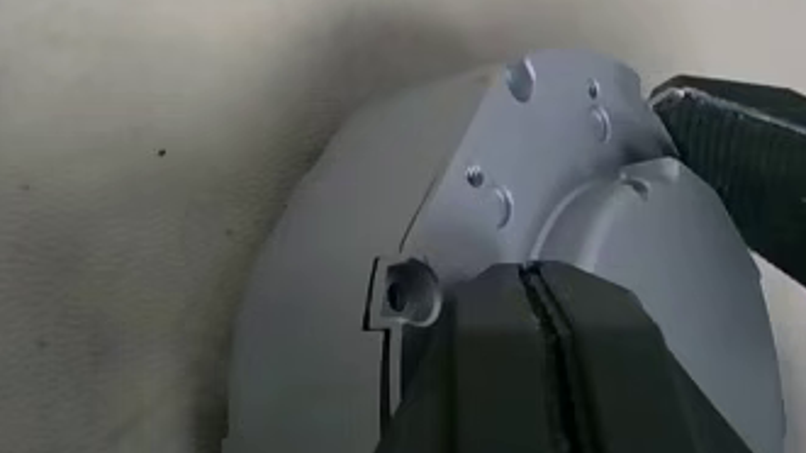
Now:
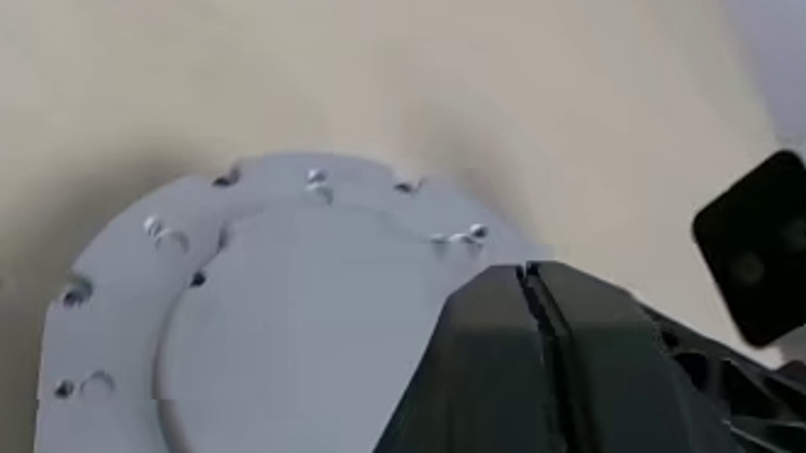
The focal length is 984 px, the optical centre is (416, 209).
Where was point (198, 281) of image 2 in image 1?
moved
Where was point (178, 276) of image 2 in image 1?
moved
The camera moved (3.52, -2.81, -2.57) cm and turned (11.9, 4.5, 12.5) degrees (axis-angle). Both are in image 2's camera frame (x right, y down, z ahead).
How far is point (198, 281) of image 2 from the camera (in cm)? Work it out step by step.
In image 1: it moved, so can't triangulate
Estimated depth ≈ 16.6 cm
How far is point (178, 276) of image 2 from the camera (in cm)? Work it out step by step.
In image 1: it moved, so can't triangulate
Estimated depth ≈ 16.9 cm
